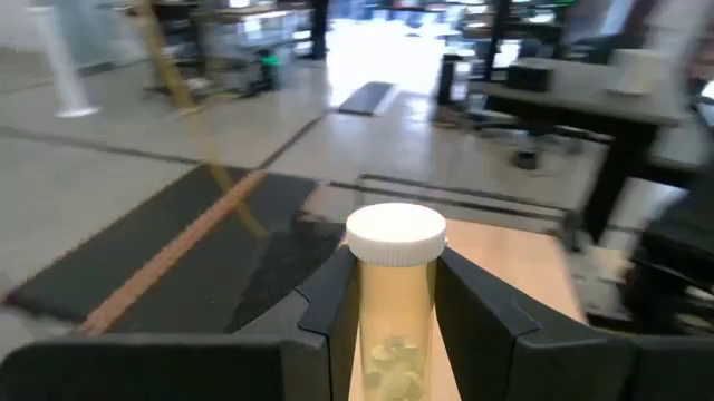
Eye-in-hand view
Q: The yellow bottle at pixel <389, 306> to the pale shelf at pixel <508, 262>, how far in meters? Reply in plain English.
A: Somewhere around 0.25 metres.
Q: Point <64, 119> to point <346, 176>, how far in meters? Reply in plain English.
A: Somewhere around 2.65 metres.
Q: Point <354, 72> to point <398, 86>, how far in meters? Reply in plain English.
A: Somewhere around 0.80 metres.
Q: Point <464, 185> to point <45, 301>, how far in meters? Reply in plain English.
A: Somewhere around 2.37 metres.
Q: Is the pale shelf at pixel <508, 262> less than 0.1 metres away from where the picture was taken? (Y/N)
A: N
Q: Measure how much further back point <354, 72> is relative to the yellow bottle at pixel <389, 306>. Answer in meters. Reply in plain English.
A: The gap is 4.91 metres.
Q: What's the camera's distance to point <346, 176> in meters? Reply in plain English.
A: Close to 2.56 metres.
Q: From the camera, how far is point <464, 185> in meters? Reply in plain English.
A: The depth is 2.55 metres.
